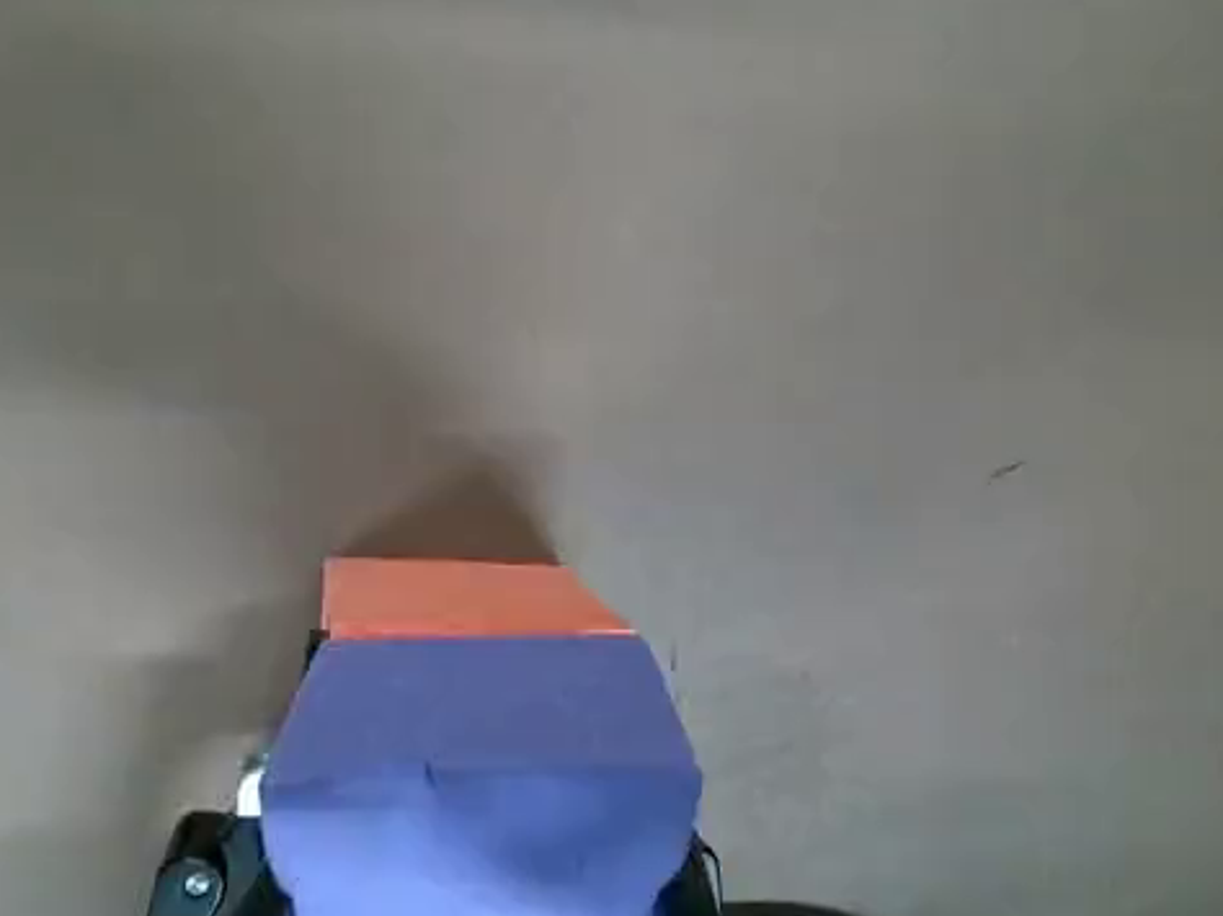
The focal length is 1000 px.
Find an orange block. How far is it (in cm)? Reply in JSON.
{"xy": [377, 597], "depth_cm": 21.6}
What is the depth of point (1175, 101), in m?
0.254
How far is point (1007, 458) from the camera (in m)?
0.267
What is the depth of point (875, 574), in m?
0.268
